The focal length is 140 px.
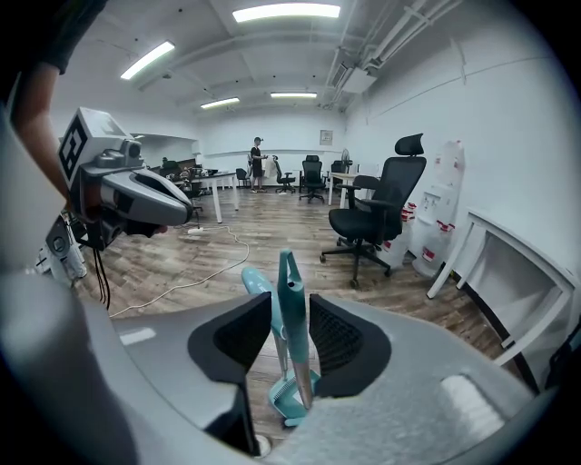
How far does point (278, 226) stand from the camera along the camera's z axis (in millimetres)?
2001

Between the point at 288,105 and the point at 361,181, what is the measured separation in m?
4.30

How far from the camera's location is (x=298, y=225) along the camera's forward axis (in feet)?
6.72

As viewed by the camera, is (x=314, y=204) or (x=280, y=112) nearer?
(x=314, y=204)

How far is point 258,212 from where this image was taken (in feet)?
8.52

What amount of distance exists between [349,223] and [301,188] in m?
4.10

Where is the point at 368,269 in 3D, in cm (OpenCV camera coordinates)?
(74.1, 37.0, 117.4)

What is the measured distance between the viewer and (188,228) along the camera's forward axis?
1.87 m

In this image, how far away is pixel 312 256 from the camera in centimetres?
136.9

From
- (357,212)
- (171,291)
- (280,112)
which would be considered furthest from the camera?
(280,112)

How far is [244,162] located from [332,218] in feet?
15.96

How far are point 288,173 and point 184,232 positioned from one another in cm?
340.1

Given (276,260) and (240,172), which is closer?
(276,260)

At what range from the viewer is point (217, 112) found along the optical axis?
149.68 inches

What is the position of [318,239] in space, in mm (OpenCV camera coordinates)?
(350, 111, 1681)

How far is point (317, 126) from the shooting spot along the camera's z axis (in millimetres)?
4011

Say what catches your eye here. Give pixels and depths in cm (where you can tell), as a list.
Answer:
- person (257, 164)
- teal broom (290, 308): 9.7 cm

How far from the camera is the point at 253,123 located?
407.6cm
